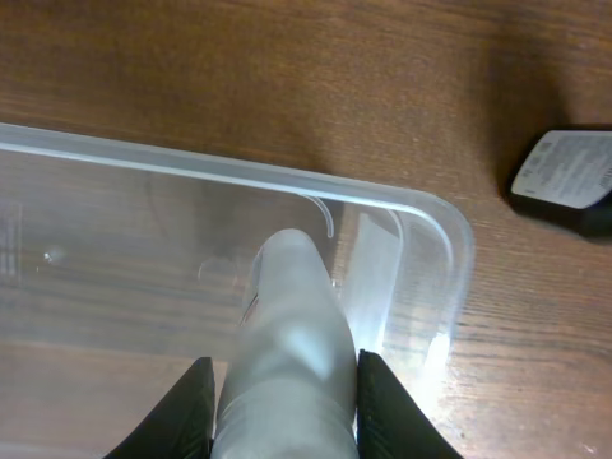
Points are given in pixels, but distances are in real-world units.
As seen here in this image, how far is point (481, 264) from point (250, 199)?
0.137 meters

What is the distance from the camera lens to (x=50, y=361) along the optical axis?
0.717ft

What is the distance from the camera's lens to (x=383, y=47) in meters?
0.206

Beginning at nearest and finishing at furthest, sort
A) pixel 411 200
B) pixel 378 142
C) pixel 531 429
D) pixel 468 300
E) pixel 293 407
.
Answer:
pixel 293 407 < pixel 411 200 < pixel 378 142 < pixel 468 300 < pixel 531 429

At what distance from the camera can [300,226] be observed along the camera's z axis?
22.2 centimetres

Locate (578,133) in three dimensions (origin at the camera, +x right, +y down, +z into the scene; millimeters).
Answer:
(124, -44, 200)

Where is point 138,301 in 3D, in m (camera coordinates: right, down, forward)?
(-0.092, 0.039, 0.218)

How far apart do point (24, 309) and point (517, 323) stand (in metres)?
0.282

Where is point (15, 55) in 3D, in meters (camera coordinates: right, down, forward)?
(-0.135, -0.081, 0.180)

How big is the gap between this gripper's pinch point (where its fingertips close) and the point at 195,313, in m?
0.141

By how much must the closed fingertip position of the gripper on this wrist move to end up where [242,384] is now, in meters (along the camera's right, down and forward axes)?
(-0.004, -0.003, -0.012)

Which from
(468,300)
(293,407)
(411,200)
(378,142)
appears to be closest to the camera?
(293,407)

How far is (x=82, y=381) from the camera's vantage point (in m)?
0.225

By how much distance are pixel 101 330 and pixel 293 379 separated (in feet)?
0.586

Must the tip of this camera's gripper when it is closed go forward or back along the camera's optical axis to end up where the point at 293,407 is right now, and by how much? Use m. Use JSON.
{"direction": "back", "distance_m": 0.018}

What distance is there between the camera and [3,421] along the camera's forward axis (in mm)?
223

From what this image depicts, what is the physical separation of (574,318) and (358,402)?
0.232 meters

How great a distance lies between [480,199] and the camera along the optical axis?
23.5cm

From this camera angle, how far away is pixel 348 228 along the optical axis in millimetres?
226

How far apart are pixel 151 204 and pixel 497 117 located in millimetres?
186

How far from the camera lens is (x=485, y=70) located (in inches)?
8.56

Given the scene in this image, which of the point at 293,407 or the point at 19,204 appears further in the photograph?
the point at 19,204

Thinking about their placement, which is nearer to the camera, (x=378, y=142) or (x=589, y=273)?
(x=378, y=142)

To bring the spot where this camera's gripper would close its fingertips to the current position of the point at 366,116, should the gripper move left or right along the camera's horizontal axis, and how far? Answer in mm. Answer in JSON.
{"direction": "right", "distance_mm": 39}

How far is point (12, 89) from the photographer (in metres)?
0.183

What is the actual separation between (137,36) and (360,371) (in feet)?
0.589

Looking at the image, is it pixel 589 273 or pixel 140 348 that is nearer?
pixel 140 348
